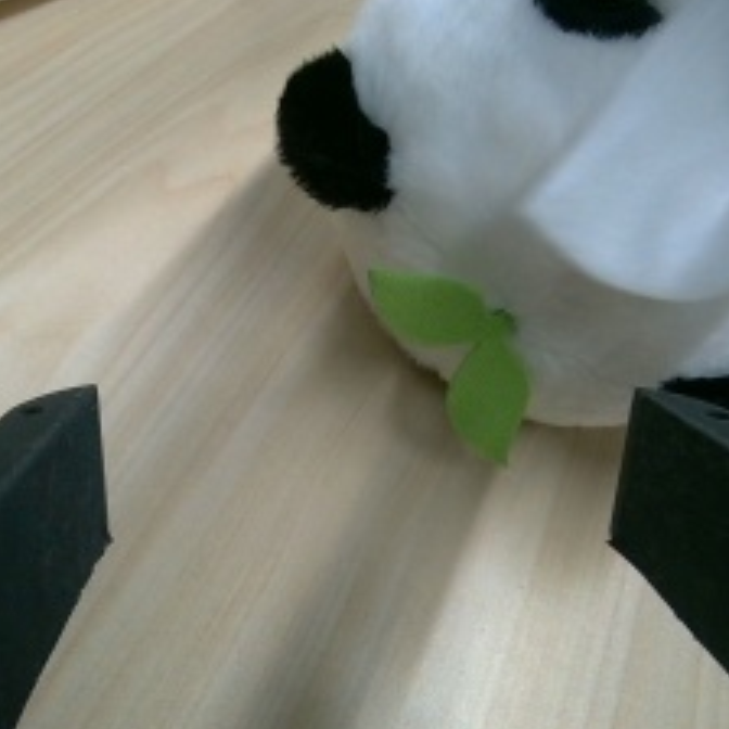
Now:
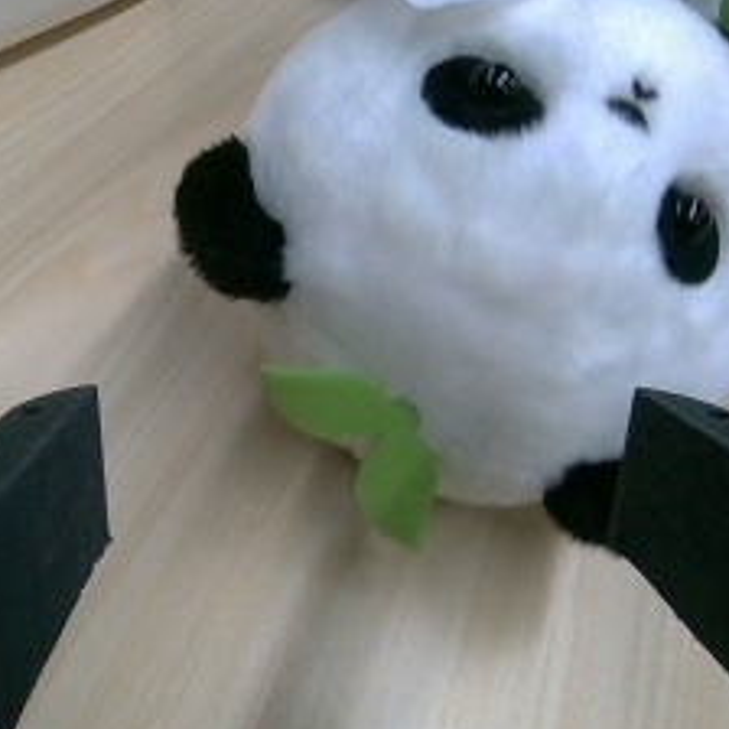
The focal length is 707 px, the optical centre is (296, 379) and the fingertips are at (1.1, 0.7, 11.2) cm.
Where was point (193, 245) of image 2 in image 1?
[295, 154]
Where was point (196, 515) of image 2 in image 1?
[272, 429]
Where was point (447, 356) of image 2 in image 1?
[550, 265]
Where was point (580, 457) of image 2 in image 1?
[678, 374]
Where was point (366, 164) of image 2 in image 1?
[477, 68]
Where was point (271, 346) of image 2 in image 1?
[361, 259]
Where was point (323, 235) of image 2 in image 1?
[431, 141]
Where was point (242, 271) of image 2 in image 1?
[344, 179]
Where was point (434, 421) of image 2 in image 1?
[531, 332]
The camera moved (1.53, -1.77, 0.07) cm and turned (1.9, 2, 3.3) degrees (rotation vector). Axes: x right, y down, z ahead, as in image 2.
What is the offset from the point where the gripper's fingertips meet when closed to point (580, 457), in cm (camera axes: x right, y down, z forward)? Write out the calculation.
Same point in image 1: (678, 374)
Lens distortion: small
With the camera's turn undone = (678, 374) rotated by (-1.9, -2, -3.3) degrees = (646, 376)
Parallax in y = 376 - 457 = -81 px
Pixels from centre = 376 - 379 = -3 px
Depth = (focal length * move down - pixels from centre * move ahead) / parallax = (707 * (-1.77) - (-3) * 0.07) / (-81) = (-1251.39 - (-0.21)) / (-81) = -1251.18 / (-81) = 15.4 cm
Right of the camera = (x - centre x) * depth / focal length = (580 - 296) * 15.4 / 707 = 6.2 cm
Down from the camera = (y - centre y) * depth / focal length = (457 - 379) * 15.4 / 707 = 1.7 cm
Offset = (right, down, depth) - fingertips = (6.2, 1.7, 15.4) - (1.1, 0.7, 11.2) = (5.1, 1.0, 4.2) cm
Between the fingers? no
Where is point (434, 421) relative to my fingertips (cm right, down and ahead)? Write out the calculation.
Same point in image 1: (531, 332)
Lens distortion: small
With the camera's turn undone = (531, 332) rotated by (-1.9, -2, -3.3) degrees = (501, 343)
Parallax in y = 343 - 421 = -78 px
Pixels from centre = 343 - 379 = -36 px
Depth = (focal length * move down - pixels from centre * move ahead) / parallax = (707 * (-1.77) - (-36) * 0.07) / (-78) = (-1251.39 - (-2.52)) / (-78) = -1248.87 / (-78) = 16.0 cm
Right of the camera = (x - centre x) * depth / focal length = (434 - 296) * 16.0 / 707 = 3.1 cm
Down from the camera = (y - centre y) * depth / focal length = (421 - 379) * 16.0 / 707 = 1.0 cm
Offset = (right, down, depth) - fingertips = (3.1, 1.0, 16.0) - (1.1, 0.7, 11.2) = (2.0, 0.3, 4.8) cm
Between the fingers? no
